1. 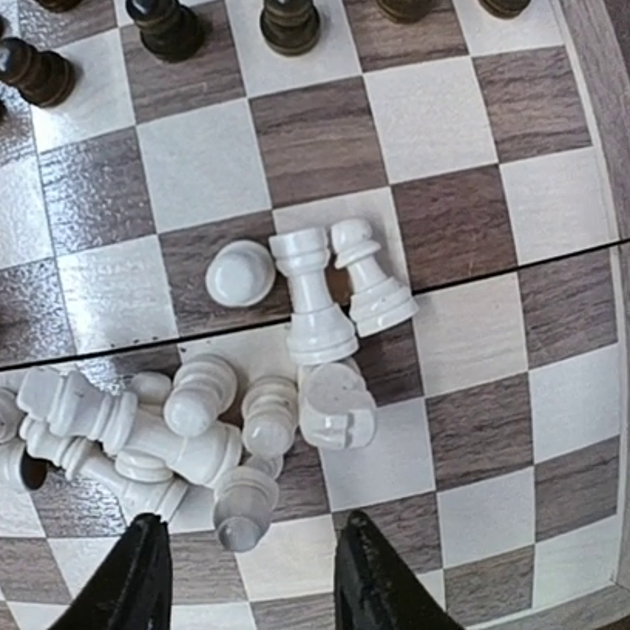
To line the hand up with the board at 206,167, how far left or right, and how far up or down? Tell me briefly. Roughly 1.1 cm left and 5.4 cm up.
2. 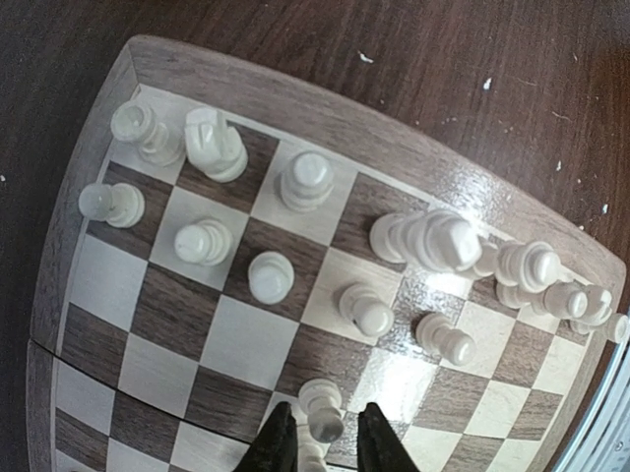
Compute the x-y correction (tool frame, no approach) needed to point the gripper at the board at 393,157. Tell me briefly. That's 2.4 cm right and 6.7 cm up.
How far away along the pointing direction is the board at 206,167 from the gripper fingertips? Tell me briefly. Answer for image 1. Something like 6.9 cm.
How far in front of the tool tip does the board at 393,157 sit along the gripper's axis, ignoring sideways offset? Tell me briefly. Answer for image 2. Close to 6.1 cm.
